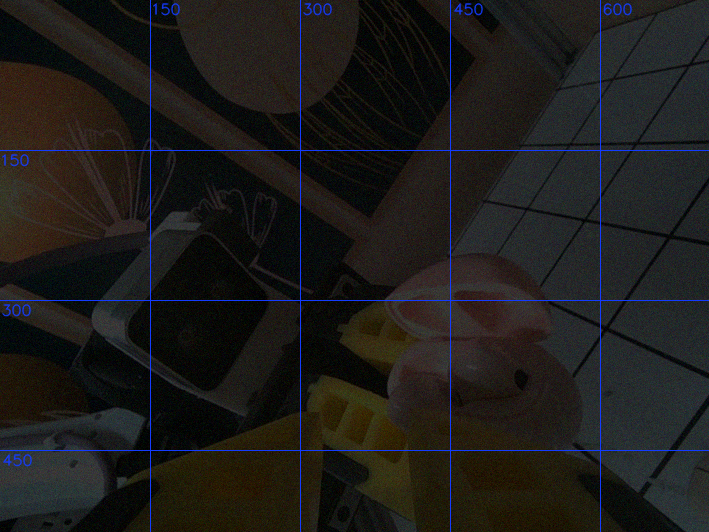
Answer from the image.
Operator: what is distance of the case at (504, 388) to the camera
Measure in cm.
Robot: 10.0 cm.
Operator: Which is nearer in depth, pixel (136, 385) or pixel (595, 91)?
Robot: Looks like pixel (136, 385).
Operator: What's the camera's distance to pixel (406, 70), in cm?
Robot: 67.2 cm.
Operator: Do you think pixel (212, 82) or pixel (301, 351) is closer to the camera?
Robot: Closer: pixel (301, 351)
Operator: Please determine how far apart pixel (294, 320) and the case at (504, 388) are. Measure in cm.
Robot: roughly 9.1 cm
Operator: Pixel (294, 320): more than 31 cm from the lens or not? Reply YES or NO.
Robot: NO
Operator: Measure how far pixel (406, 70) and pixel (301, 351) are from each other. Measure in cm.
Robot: It's about 62.6 cm.
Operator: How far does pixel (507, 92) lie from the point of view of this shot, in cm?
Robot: Around 72.4 cm.
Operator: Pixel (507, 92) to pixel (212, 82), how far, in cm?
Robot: ~47.0 cm
